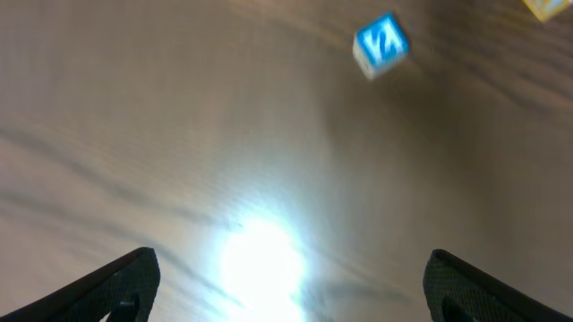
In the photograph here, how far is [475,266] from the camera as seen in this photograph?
0.781ft

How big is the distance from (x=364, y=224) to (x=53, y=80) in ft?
1.085

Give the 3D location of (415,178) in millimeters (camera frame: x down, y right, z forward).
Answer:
(14, 105, 241)

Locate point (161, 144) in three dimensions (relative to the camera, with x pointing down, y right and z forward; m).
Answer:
(-0.016, -0.120, 0.272)

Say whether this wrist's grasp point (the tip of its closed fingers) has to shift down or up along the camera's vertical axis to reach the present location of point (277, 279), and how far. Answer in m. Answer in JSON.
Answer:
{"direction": "down", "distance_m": 0.073}

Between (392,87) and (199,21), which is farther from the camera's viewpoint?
(199,21)

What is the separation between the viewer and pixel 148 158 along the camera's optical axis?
0.902ft

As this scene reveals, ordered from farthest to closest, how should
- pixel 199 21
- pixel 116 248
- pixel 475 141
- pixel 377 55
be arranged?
1. pixel 116 248
2. pixel 199 21
3. pixel 475 141
4. pixel 377 55

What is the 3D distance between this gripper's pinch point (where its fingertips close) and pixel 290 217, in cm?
16.3

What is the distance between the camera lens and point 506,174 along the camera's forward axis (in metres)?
0.232

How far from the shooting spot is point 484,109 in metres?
0.232

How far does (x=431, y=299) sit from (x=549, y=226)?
0.213m

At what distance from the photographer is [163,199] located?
0.275m

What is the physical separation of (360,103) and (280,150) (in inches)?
3.11

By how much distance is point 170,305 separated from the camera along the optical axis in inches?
10.98

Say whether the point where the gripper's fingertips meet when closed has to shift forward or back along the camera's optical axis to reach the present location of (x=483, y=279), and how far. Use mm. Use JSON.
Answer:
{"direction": "back", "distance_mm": 24}

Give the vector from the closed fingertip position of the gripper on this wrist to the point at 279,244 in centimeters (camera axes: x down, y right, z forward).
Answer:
(4.1, -0.8, 16.5)

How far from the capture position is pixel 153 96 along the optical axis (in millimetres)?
271

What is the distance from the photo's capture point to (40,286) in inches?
11.78

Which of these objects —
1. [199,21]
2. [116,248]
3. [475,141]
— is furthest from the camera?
[116,248]

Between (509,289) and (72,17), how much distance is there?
0.378 m

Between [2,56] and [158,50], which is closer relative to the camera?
[158,50]

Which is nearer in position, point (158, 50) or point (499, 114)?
point (499, 114)

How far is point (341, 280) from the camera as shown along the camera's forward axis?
254 mm

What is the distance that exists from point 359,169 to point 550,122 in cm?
15.1

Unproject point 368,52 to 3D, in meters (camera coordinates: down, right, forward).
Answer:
(-0.080, 0.058, 0.213)

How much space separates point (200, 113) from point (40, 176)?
0.184 meters
